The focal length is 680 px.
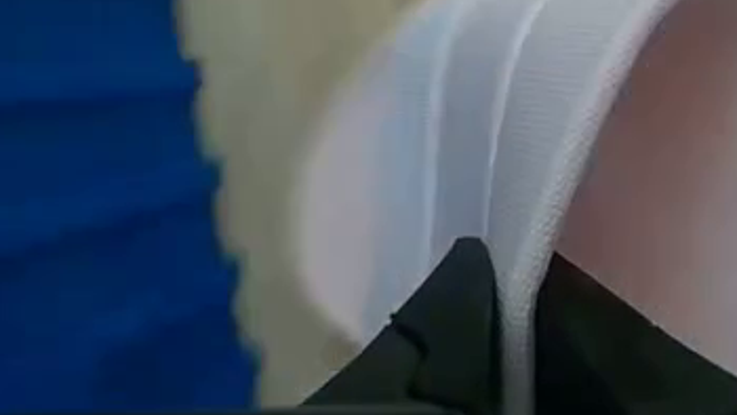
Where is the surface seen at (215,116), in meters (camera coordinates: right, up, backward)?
(-0.049, 0.030, -0.225)

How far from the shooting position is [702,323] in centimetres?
13.9

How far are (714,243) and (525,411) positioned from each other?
7.5 cm

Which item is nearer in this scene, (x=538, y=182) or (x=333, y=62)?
(x=538, y=182)

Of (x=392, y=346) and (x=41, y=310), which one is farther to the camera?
(x=41, y=310)

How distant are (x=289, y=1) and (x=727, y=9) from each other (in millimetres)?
128

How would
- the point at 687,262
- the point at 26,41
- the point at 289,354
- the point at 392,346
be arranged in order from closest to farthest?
the point at 392,346, the point at 687,262, the point at 26,41, the point at 289,354

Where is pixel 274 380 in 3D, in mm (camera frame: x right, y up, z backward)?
(-31, -57, -238)

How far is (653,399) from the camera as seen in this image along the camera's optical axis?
5.9 cm

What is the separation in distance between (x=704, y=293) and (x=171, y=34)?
6.72 inches

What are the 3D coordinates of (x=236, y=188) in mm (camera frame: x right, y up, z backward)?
(-42, 7, -228)

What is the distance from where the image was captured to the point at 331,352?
0.23 m

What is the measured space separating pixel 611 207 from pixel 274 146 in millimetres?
119

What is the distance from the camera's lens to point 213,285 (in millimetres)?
226

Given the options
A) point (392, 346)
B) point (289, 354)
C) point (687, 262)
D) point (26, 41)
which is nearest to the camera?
point (392, 346)

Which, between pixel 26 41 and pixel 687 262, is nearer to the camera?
pixel 687 262

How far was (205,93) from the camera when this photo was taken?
8.84 inches

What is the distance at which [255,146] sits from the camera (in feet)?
0.73

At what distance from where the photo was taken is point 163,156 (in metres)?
0.21

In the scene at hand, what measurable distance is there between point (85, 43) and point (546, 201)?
5.85 inches

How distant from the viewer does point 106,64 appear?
0.635 feet

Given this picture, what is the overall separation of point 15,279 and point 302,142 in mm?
86

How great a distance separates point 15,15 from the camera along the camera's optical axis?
0.17 m
